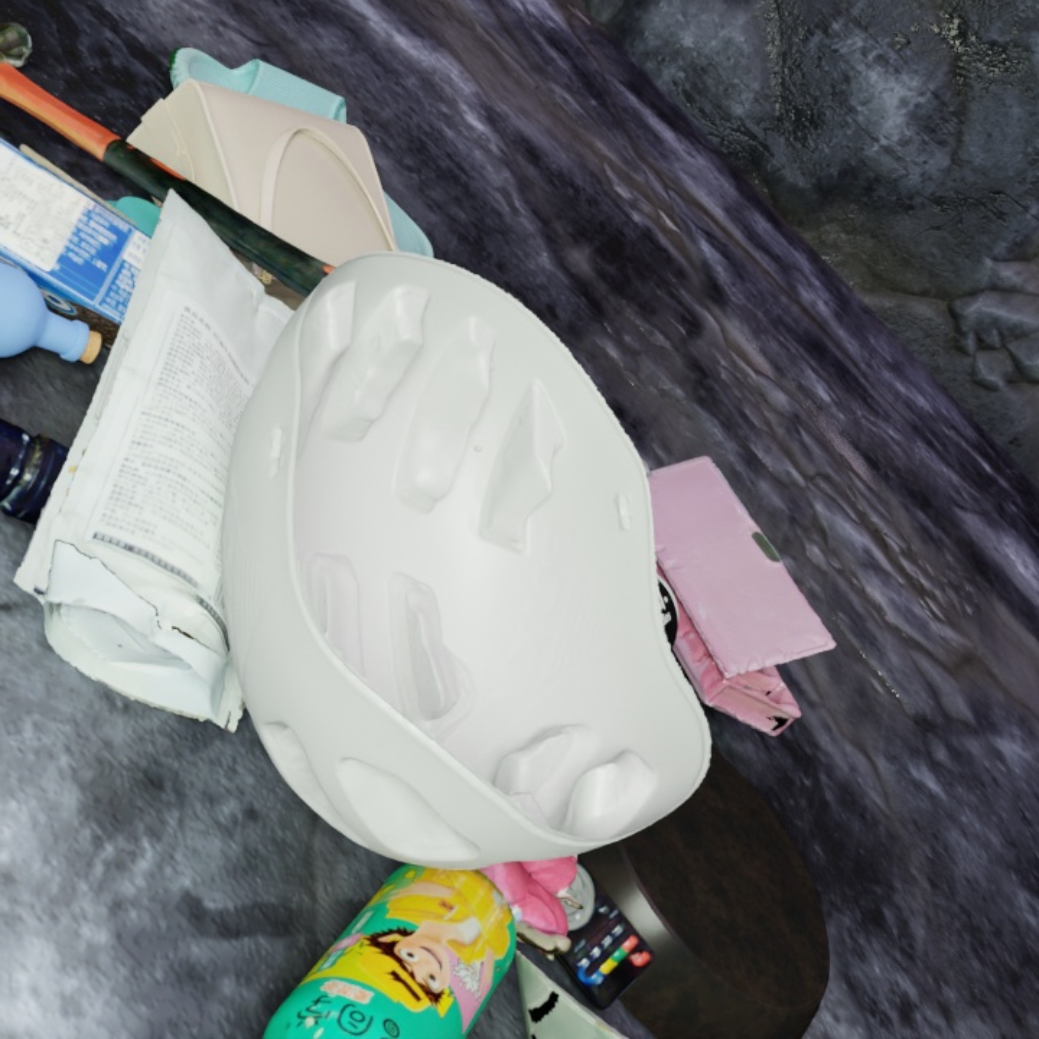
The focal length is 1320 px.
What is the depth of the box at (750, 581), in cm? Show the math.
Opposite edges: (648, 480), (800, 717)
Physical span ≈ 21.2 cm
Span in the image = √((800 - 648)² + (717 - 480)²) = 282 px
Depth = focal length · physical span / span in the image = 1320 · 21.2 / 282 = 99.2 cm
